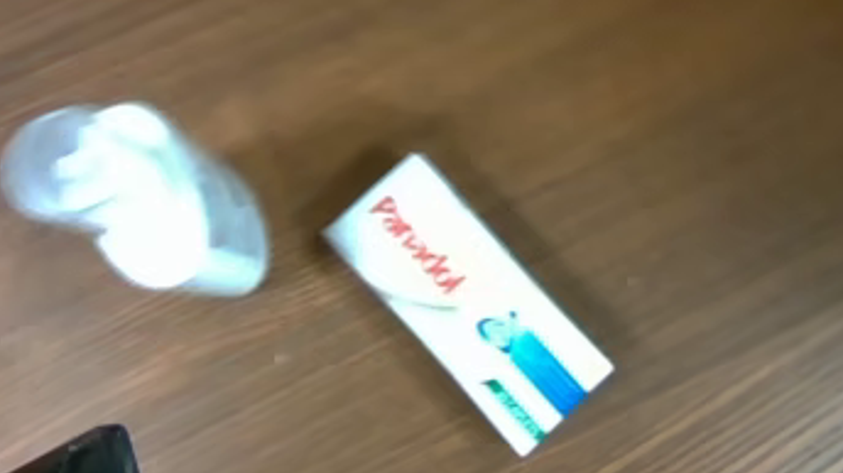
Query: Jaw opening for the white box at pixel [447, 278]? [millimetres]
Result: 48 mm
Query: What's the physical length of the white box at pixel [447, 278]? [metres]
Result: 0.118 m
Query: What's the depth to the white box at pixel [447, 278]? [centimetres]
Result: 31.7 cm
